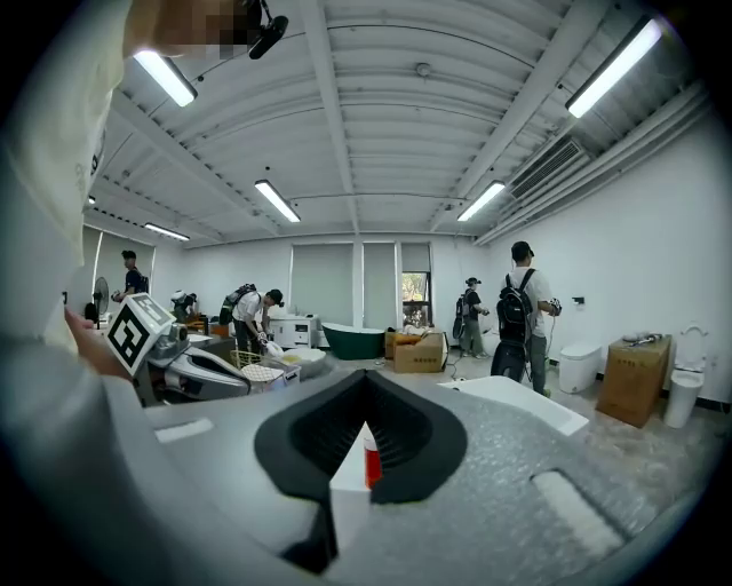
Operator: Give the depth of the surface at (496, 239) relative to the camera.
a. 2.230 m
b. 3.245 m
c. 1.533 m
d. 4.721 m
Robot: b
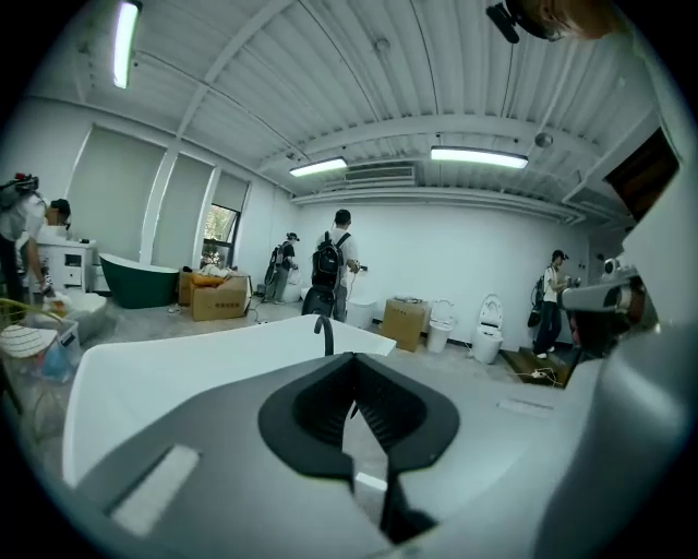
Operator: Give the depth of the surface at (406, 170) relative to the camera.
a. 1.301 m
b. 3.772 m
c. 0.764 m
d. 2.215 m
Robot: d
